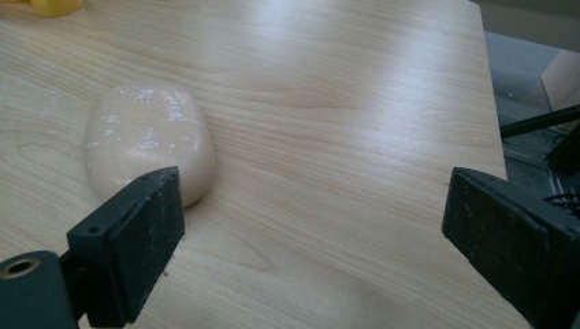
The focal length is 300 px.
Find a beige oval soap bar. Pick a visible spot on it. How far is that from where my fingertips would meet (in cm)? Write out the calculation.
Where the fingertips would meet: pixel (313, 181), depth ≈ 11.2 cm
Beige oval soap bar: pixel (148, 130), depth ≈ 13.6 cm
Ahead = object depth - fingertip depth = 13.6 - 11.2 = 2.4 cm
Right of the fingertips ≈ -7.3 cm
Down from the fingertips ≈ -2.2 cm
Distance = sqrt(ahead^2 + right^2 + down^2) = sqrt(2.4^2 + (-7.3)^2 + (-2.2)^2) = 8.0 cm
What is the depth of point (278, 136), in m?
0.181
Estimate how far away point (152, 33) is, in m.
0.269
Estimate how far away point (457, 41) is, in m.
0.307
